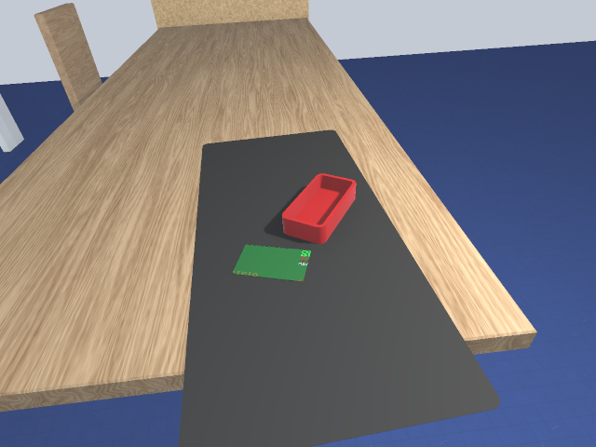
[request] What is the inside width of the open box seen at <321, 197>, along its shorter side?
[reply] 5.3 centimeters
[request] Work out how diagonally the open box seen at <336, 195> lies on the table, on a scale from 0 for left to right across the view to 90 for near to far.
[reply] 63°
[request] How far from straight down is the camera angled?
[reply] 53°
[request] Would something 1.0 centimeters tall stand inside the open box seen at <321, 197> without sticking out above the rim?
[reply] yes
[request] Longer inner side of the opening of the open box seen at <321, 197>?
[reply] 11.4 centimeters
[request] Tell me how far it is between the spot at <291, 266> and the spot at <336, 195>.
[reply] 16.0 centimeters
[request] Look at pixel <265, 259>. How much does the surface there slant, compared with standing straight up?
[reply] 90°
